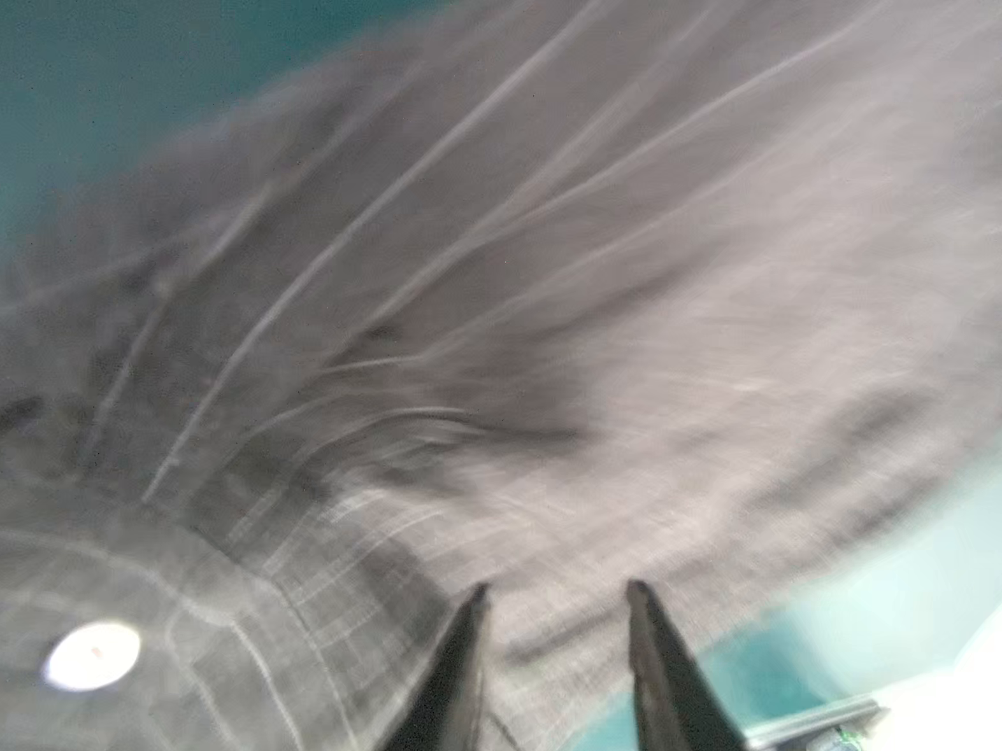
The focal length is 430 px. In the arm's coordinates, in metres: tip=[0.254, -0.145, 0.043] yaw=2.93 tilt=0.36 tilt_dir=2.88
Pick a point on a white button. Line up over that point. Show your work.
White button: pixel (92, 656)
Spot straight below the gripper: (512, 499)
Error right in the picture ~ -0.096 m
Error up in the picture ~ -0.005 m
Picture right, in the arm's axes = (cos(yaw), sin(yaw)) = (cos(2.93), sin(2.93)) = (-0.978, 0.210)
Picture up, in the arm's axes = (-sin(yaw), cos(yaw)) = (-0.210, -0.978)
Move = error right * picture right + error up * picture up = -0.096 * (-0.978, 0.210) + (-0.005) * (-0.210, -0.978) = (0.095, -0.015) m
Target = tip + move = (0.254, -0.145) + (0.095, -0.015) = (0.349, -0.160) m
Distance to move = sqrt(0.095**2 + (-0.015)**2) = 0.096 m
Already lined up (within 0.02 m)? 0.096 >= 0.02, so no
